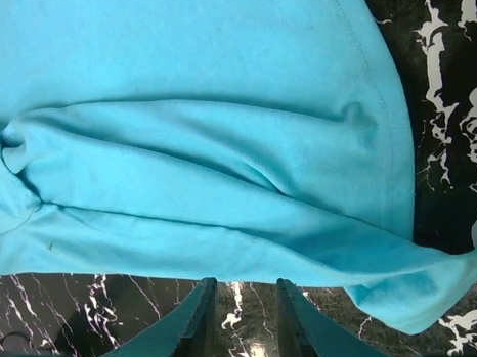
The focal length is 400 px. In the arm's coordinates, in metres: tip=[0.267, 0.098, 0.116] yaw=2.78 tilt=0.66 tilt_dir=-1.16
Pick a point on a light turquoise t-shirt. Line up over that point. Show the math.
Light turquoise t-shirt: pixel (191, 132)
Where the gripper would land: (332, 203)
Offset right in the picture ≈ -0.086 m
Offset up in the picture ≈ 0.036 m
Picture right, in the arm's axes = (cos(yaw), sin(yaw)) = (cos(2.78), sin(2.78)) = (-0.935, 0.354)
Picture up, in the arm's axes = (-sin(yaw), cos(yaw)) = (-0.354, -0.935)
Move = offset right * picture right + offset up * picture up = -0.086 * (-0.935, 0.354) + 0.036 * (-0.354, -0.935) = (0.068, -0.064) m
Target = tip + move = (0.267, 0.098) + (0.068, -0.064) = (0.335, 0.034) m
Length of the move = sqrt(0.068^2 + (-0.064)^2) = 0.093 m
Lined up to begin with (within 0.02 m)? 0.093 >= 0.02, so no
